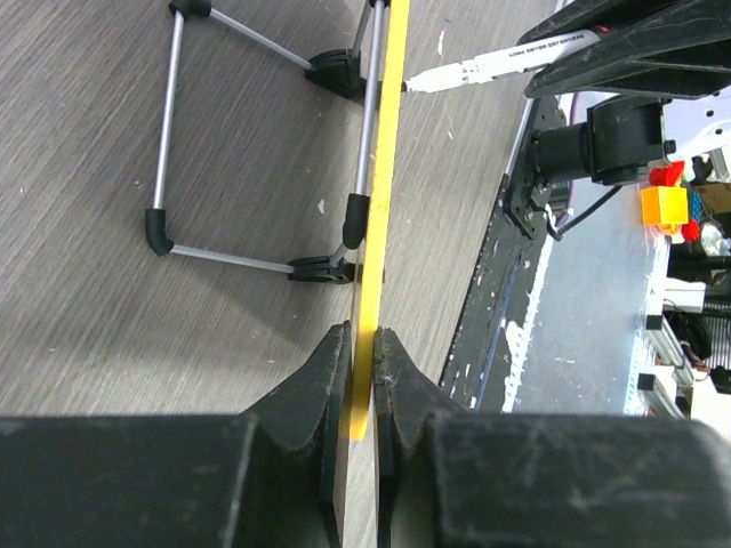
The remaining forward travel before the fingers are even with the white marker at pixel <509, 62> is 10 centimetres.
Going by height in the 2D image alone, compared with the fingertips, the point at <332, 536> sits lower.
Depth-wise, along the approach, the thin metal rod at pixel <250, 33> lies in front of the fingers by 24 centimetres.
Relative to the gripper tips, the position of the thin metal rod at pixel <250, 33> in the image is higher.
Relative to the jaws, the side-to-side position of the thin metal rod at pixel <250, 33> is 7 centimetres left.
